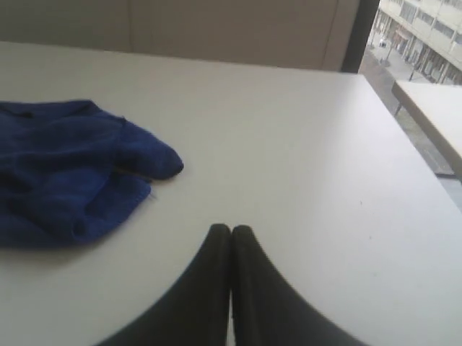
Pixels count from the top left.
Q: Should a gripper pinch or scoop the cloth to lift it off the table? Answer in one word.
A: Pinch
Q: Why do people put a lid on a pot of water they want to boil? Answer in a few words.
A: To trap heat and boil it faster
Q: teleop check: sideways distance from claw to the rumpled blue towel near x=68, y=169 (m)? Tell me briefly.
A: 0.167 metres left, approximately.
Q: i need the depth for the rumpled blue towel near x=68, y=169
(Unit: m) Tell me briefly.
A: It's about 0.377 metres away.
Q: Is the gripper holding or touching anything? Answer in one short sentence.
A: No, the gripper doesn't appear to be holding or touching anything.
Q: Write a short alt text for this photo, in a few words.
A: Crumpled blue cloth on a white table
